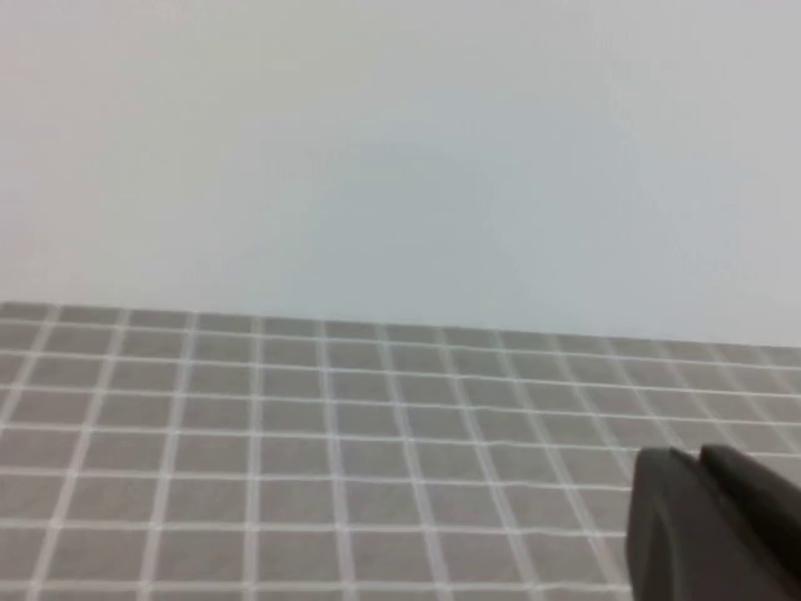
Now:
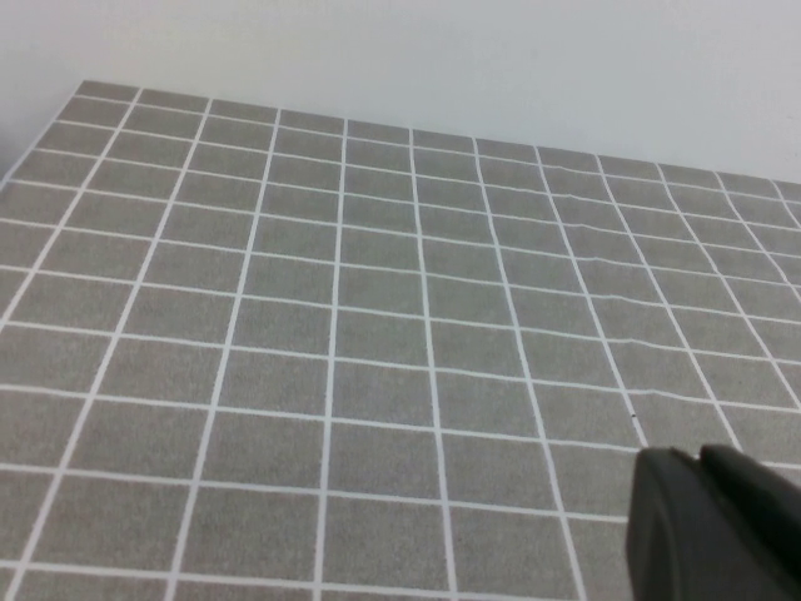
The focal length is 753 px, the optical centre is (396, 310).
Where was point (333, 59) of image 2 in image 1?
[244, 265]
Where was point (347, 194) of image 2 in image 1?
[261, 397]
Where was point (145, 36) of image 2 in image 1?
[62, 258]
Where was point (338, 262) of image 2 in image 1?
[252, 473]
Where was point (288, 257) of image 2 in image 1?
[202, 474]
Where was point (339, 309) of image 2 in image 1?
[253, 527]
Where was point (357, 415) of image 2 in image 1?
out of view
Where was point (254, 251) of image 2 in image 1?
[169, 471]
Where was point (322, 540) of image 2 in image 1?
out of view
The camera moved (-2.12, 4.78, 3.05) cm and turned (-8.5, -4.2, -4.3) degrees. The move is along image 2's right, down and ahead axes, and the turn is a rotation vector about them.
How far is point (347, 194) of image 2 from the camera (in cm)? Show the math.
Same point in image 1: (261, 397)
Lens distortion: small
With the camera's turn undone = (261, 397) rotated by (8.5, 4.2, 4.3) degrees = (316, 276)
Disparity in y = 276 - 194 = 82 px
Pixels from centre = 276 - 310 = -34 px
Depth = (focal length * move down - pixels from centre * move ahead) / disparity = (753 * 4.78 - (-34) * 3.05) / 82 = (3599.34 - (-103.7)) / 82 = 3703.04 / 82 = 45.2 cm
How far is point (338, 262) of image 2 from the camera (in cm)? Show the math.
Same point in image 1: (252, 473)
Lens distortion: small
With the camera's turn undone = (252, 473) rotated by (8.5, 4.2, 4.3) degrees = (304, 349)
Disparity in y = 349 - 262 = 87 px
Pixels from centre = 349 - 310 = 39 px
Depth = (focal length * move down - pixels from centre * move ahead) / disparity = (753 * 4.78 - 39 * 3.05) / 87 = (3599.34 - 118.95) / 87 = 3480.39 / 87 = 40.0 cm
